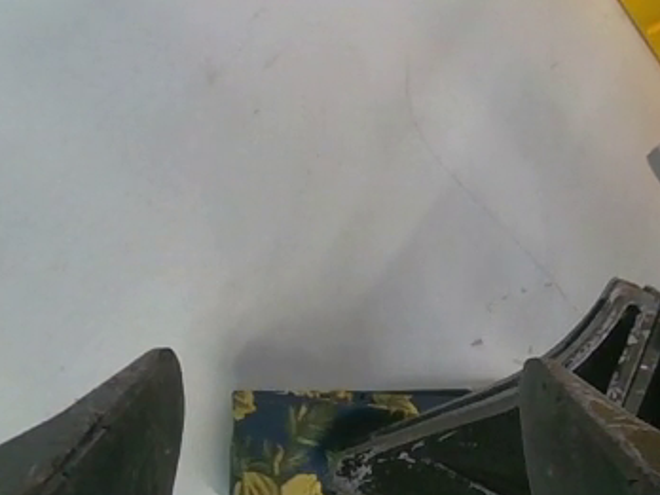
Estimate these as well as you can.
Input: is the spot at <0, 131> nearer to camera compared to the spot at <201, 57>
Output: yes
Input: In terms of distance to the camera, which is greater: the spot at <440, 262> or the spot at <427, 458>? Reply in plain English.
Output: Of the spot at <440, 262> and the spot at <427, 458>, the one sitting further away is the spot at <440, 262>.
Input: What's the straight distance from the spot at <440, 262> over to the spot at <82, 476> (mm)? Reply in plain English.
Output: The real-world distance between the spot at <440, 262> and the spot at <82, 476> is approximately 305 mm.
